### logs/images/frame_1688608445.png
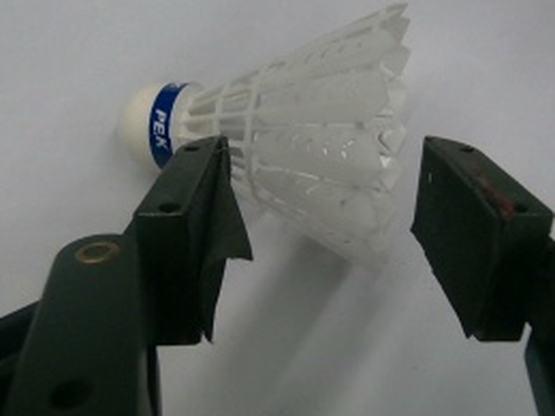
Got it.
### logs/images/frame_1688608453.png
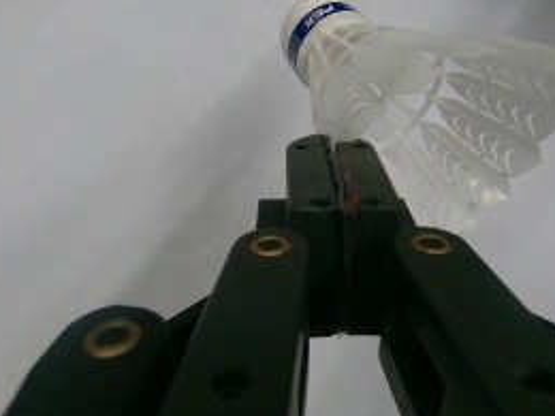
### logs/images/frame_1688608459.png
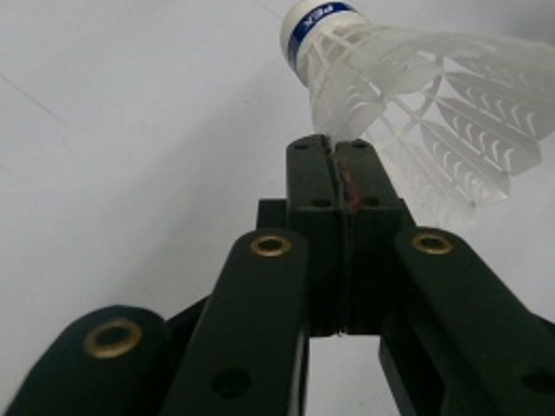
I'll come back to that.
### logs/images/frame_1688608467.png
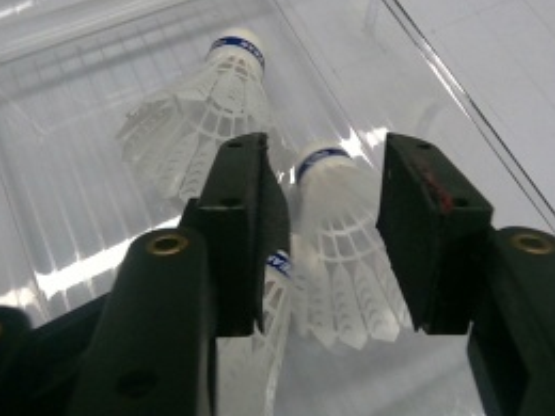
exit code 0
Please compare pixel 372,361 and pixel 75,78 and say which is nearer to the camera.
Pixel 372,361
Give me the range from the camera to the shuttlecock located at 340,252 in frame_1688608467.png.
190 mm
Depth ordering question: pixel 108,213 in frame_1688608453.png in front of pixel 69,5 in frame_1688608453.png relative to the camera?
Yep
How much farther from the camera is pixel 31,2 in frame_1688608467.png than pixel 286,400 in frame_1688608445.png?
111 mm
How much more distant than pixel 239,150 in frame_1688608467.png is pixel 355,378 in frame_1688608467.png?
74 mm
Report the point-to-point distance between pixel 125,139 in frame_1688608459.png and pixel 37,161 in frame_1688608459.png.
36 mm
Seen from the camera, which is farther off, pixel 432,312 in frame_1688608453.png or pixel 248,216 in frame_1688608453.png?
Pixel 248,216 in frame_1688608453.png
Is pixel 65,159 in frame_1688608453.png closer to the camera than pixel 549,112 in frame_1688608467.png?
Yep
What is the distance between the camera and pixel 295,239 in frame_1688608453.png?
80 mm
